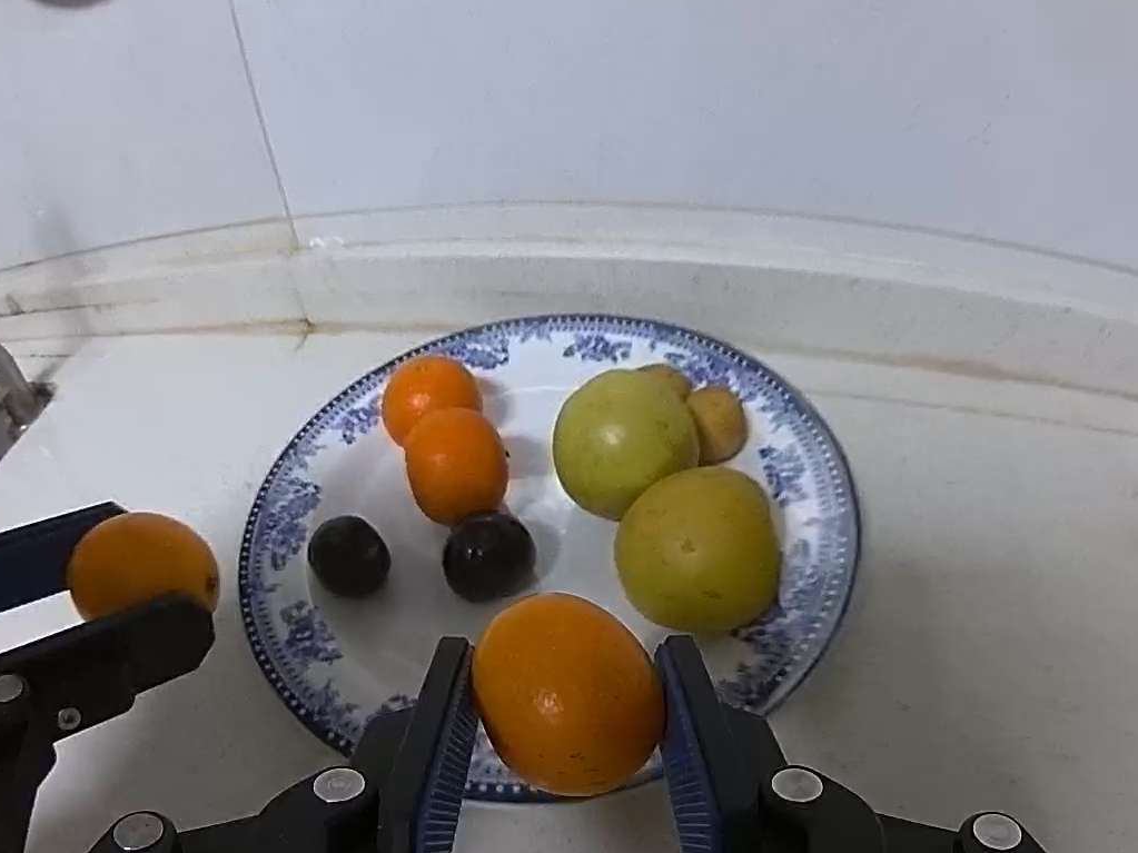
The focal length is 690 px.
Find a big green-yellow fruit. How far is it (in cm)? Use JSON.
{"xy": [700, 557], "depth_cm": 17.7}
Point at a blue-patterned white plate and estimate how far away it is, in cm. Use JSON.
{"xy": [342, 662], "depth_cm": 19.9}
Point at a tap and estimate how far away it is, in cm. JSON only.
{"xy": [8, 396], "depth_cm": 34.3}
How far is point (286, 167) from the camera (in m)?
0.306
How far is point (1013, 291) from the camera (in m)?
0.253
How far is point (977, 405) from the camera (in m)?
0.267
